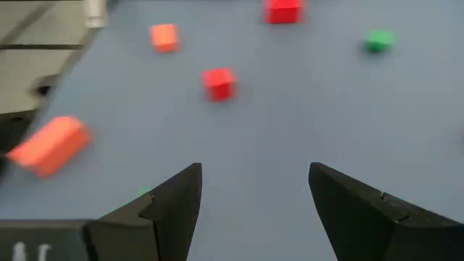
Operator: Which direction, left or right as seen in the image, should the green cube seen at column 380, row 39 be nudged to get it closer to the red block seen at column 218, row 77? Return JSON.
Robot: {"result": "left"}
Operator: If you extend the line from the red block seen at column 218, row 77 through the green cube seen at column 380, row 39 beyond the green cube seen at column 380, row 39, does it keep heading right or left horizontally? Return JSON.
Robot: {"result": "right"}
